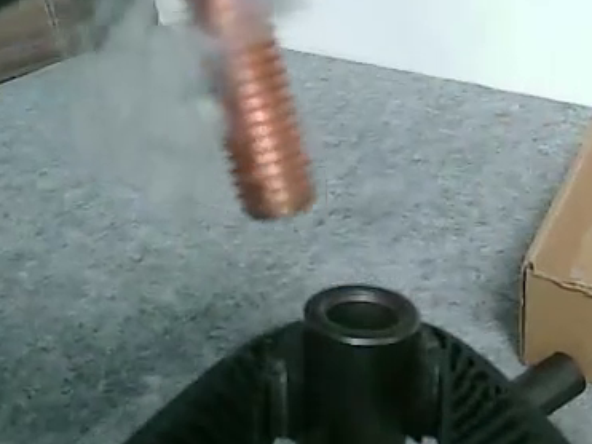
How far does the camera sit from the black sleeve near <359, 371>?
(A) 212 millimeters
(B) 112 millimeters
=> B
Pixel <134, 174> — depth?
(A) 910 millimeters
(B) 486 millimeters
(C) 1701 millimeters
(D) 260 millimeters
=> B
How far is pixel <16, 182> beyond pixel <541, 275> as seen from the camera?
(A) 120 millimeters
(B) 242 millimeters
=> B
